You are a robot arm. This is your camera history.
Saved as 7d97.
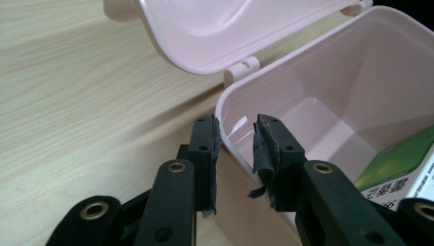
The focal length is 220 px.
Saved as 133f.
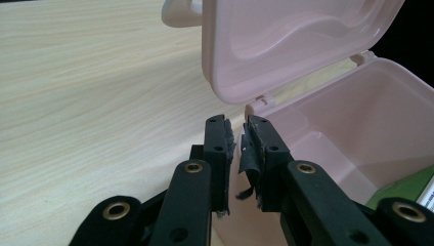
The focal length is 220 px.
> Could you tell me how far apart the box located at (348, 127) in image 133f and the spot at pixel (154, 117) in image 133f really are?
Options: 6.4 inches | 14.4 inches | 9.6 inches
9.6 inches
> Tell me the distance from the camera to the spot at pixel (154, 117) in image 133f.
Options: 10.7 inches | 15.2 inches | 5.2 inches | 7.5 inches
10.7 inches
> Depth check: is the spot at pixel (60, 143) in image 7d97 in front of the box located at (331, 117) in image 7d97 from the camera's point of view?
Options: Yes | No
Yes
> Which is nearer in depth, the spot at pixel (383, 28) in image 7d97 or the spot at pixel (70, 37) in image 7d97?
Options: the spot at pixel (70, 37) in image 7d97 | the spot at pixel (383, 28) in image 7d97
the spot at pixel (383, 28) in image 7d97
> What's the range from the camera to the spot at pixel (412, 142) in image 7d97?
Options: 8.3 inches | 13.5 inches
8.3 inches
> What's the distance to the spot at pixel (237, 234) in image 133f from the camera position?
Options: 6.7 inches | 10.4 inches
6.7 inches
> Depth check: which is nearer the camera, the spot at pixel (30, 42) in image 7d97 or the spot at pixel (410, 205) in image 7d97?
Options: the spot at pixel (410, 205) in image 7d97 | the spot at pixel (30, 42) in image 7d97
the spot at pixel (410, 205) in image 7d97
